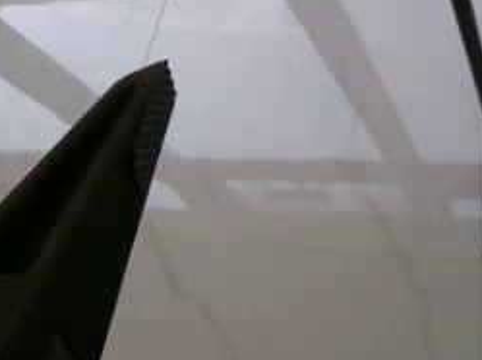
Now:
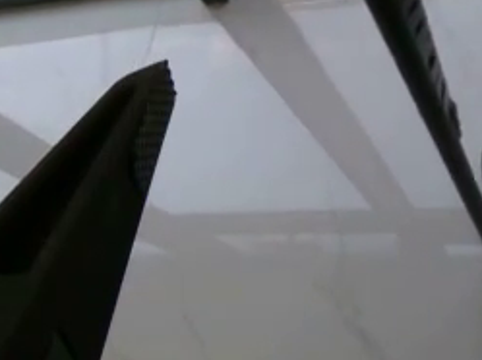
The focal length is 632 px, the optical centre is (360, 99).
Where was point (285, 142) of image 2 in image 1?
[308, 38]
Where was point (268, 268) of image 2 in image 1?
[288, 145]
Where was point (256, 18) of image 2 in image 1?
out of view
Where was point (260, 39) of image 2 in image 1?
out of view
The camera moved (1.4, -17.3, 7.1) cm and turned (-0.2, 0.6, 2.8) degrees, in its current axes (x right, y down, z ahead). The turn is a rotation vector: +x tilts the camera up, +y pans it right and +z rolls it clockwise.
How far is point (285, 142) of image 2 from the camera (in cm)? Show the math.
Same point in image 1: (308, 38)
Lens distortion: small
Without the rotation = (308, 38) rotated by (0.2, -0.6, -2.8) degrees = (298, 38)
Parallax in y = 38 − 142 = -104 px
Pixels from centre = 38 − 99 = -61 px
Depth = (focal length × move down − pixels from centre × move ahead) ÷ parallax = (632 × (-17.3) − (-61) × 7.1) ÷ (-104) = (-10933.6 − (-433.1)) ÷ (-104) = -10500.5 ÷ (-104) = 101.0 cm
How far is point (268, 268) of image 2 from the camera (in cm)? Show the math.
Same point in image 1: (288, 145)
Lens distortion: small
Without the rotation = (288, 145) rotated by (0.2, -0.6, -2.8) degrees = (284, 146)
Parallax in y = 146 − 268 = -122 px
Pixels from centre = 146 − 99 = 47 px
Depth = (focal length × move down − pixels from centre × move ahead) ÷ parallax = (632 × (-17.3) − 47 × 7.1) ÷ (-122) = (-10933.6 − 333.7) ÷ (-122) = -11267.3 ÷ (-122) = 92.4 cm
